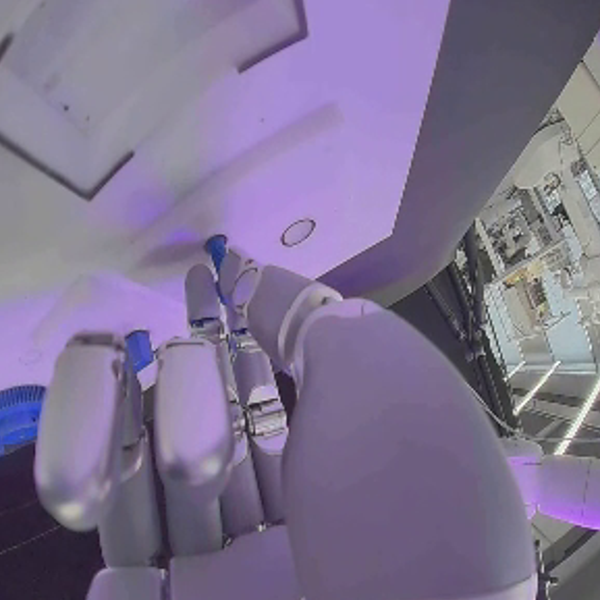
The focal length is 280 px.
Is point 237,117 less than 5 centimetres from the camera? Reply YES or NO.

NO.

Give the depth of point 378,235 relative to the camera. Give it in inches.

~9.9 inches.

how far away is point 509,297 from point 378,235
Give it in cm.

~386.0 centimetres.

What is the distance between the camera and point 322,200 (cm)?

~16.2 centimetres.

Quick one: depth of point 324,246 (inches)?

~8.4 inches.

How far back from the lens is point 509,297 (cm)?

~306.6 centimetres.

